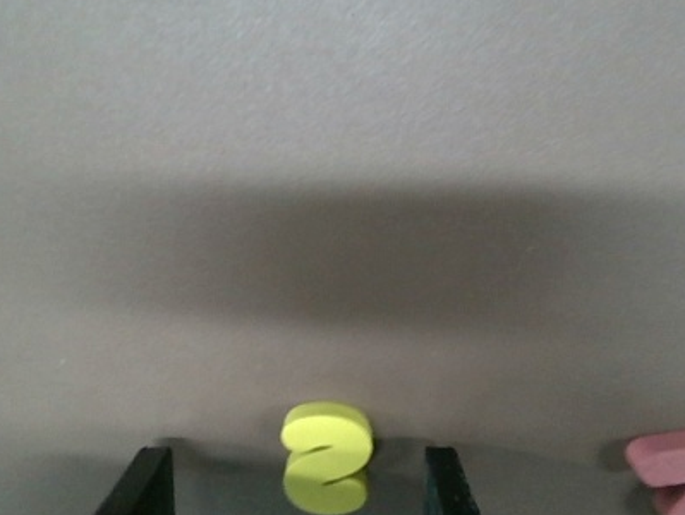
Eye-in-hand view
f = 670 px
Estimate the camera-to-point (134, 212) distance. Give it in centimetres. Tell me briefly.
It's about 14.6 centimetres away.
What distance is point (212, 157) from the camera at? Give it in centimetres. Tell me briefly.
The camera is 14.3 centimetres from point (212, 157).
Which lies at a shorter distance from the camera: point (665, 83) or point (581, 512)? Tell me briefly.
That would be point (665, 83).
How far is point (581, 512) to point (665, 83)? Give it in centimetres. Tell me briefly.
It comes to 9.9 centimetres.
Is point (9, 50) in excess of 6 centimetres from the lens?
yes
